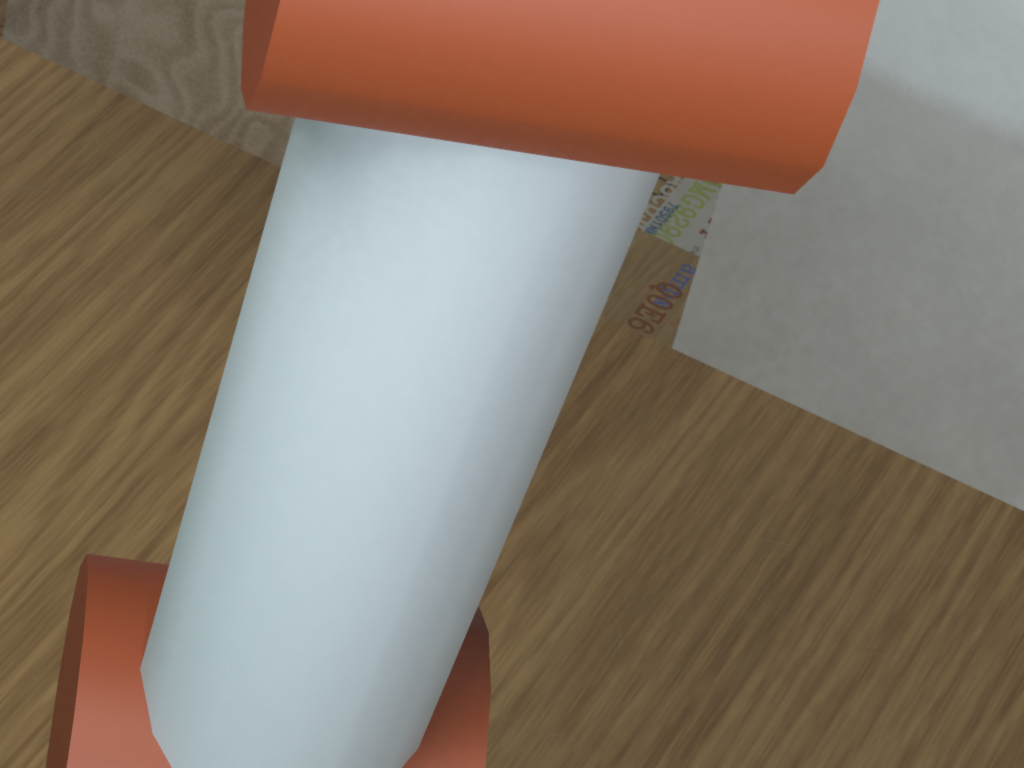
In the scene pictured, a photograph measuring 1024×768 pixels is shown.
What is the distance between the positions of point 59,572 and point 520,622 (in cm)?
15.2

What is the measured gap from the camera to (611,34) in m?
0.654

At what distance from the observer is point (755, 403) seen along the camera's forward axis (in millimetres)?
1411

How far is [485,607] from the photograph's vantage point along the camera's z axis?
1.296 m

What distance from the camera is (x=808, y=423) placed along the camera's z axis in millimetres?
1408

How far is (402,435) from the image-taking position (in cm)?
77.6

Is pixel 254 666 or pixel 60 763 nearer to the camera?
pixel 254 666

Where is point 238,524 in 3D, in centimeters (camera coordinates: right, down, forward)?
(-5.8, 3.0, 83.1)

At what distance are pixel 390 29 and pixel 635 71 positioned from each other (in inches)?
1.65

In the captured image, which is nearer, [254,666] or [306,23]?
[306,23]

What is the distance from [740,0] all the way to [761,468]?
0.737 metres

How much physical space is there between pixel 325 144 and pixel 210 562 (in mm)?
154

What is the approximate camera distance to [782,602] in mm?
1330

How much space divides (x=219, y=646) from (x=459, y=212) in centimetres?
18.9

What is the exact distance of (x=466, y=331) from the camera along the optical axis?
0.745 m

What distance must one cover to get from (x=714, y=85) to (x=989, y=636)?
2.304 ft

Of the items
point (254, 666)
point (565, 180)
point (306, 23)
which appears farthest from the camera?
point (254, 666)

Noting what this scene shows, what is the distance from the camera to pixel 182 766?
91.8 centimetres

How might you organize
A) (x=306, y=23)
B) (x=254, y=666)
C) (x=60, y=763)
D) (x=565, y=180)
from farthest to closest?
(x=60, y=763)
(x=254, y=666)
(x=565, y=180)
(x=306, y=23)

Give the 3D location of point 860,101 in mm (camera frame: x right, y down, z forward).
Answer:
(172, -139, 1936)

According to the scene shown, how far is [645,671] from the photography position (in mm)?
1288

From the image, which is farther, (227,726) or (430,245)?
(227,726)

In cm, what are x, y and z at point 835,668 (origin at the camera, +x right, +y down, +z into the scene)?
(10.8, 9.5, 130.9)
